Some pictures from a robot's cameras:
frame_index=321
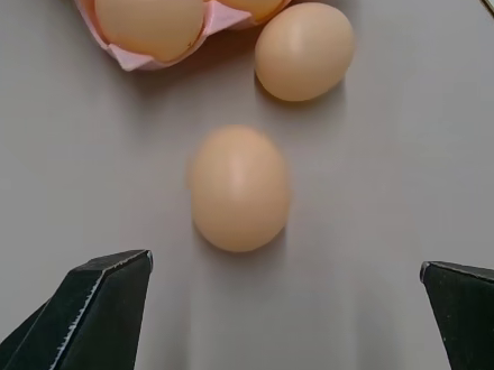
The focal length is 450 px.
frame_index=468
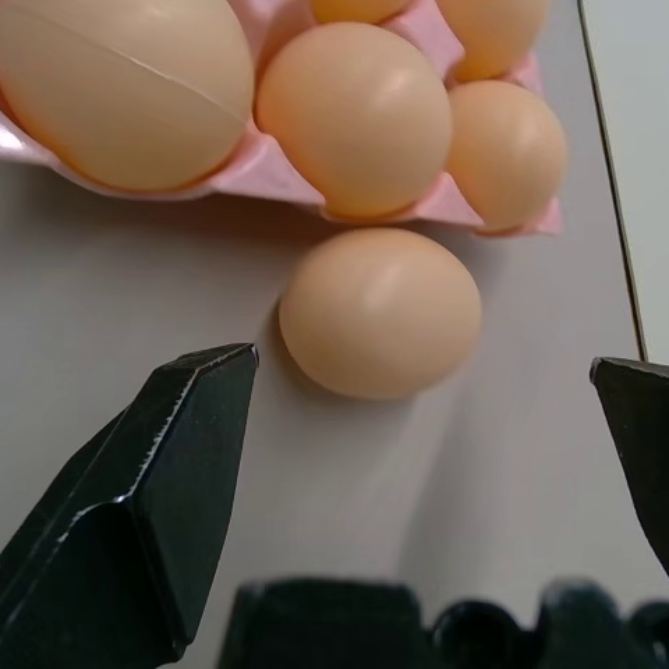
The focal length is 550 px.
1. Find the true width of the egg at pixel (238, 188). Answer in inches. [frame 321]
Around 1.4 inches across.
